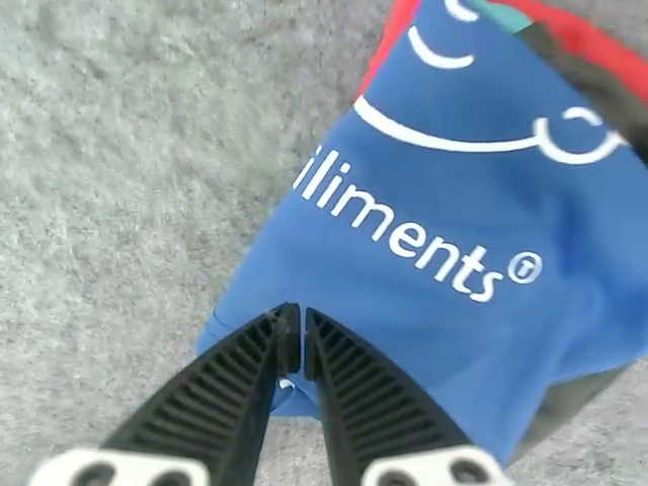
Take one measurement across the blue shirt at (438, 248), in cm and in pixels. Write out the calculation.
Actual size ≈ 13.9 cm
Edges: (308, 161), (613, 366)
Apparent size = sqrt((613 - 308)^2 + (366 - 161)^2) = 367 px
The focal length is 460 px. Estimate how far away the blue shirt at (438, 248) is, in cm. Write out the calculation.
Depth = focal length * actual size / apparent size = 460 * 13.9 / 367 = 17.4 cm
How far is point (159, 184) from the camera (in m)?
0.22
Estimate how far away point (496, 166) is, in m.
0.15
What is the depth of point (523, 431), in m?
0.19
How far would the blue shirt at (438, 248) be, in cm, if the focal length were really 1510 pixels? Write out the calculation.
Depth = focal length * actual size / apparent size = 1510 * 13.9 / 367 = 57.2 cm
